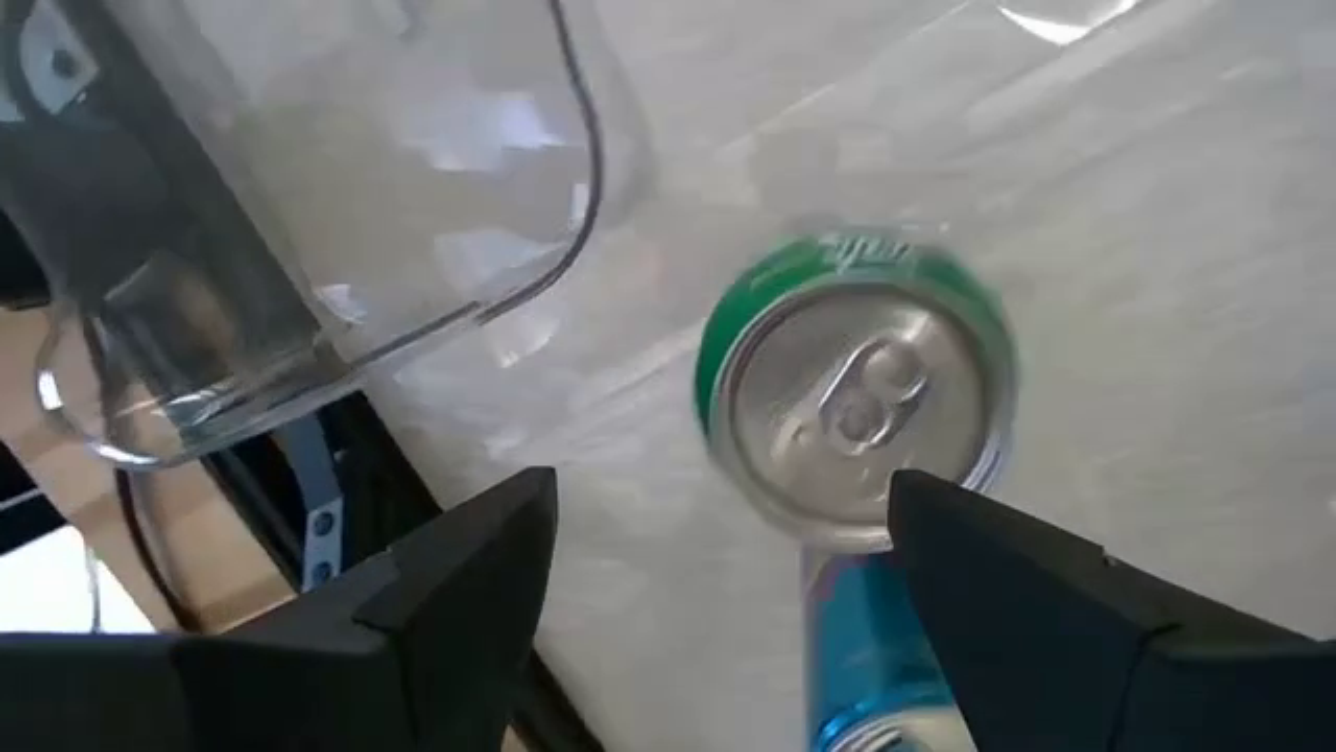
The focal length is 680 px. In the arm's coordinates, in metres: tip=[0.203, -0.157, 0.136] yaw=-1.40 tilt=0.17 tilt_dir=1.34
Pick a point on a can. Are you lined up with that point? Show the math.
Can: at (856, 364)
Where the gripper would land: (742, 453)
Gap right in the image ≈ 0.020 m
Gap up in the image ≈ 0.018 m
Image right, in the arm's axes = (cos(yaw), sin(yaw)) = (cos(-1.40), sin(-1.40)) = (0.170, -0.985)
Image up, in the arm's axes = (-sin(yaw), cos(yaw)) = (0.985, 0.170)
Move = gap right × image right + gap up × image up = 0.020 × (0.170, -0.985) + 0.018 × (0.985, 0.170) = (0.021, -0.017) m
New position = tip + move = (0.203, -0.157) + (0.021, -0.017) = (0.224, -0.174) m
Length of the move = √(0.021² + (-0.017)²) = 0.027 m
Lined up (within 0.02 m)? 0.027 ≥ 0.02, so no
